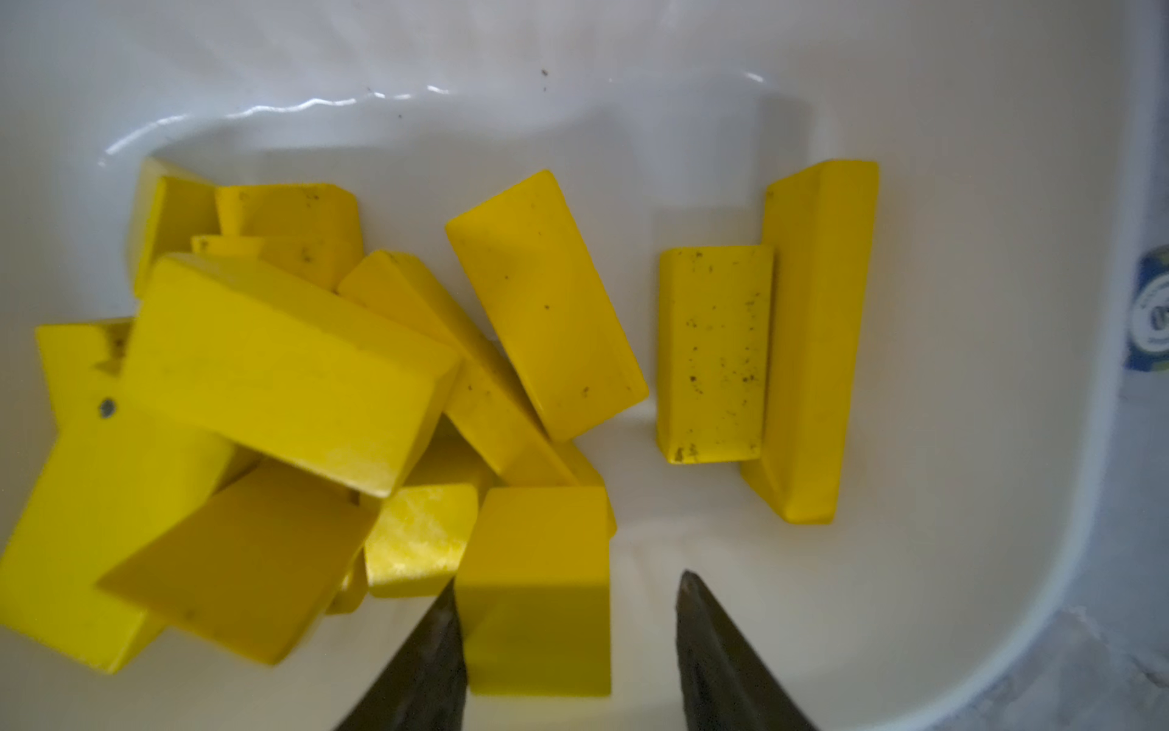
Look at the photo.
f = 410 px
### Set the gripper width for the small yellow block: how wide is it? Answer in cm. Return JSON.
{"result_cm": 2.9}

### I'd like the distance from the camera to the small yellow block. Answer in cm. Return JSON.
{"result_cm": 7.6}

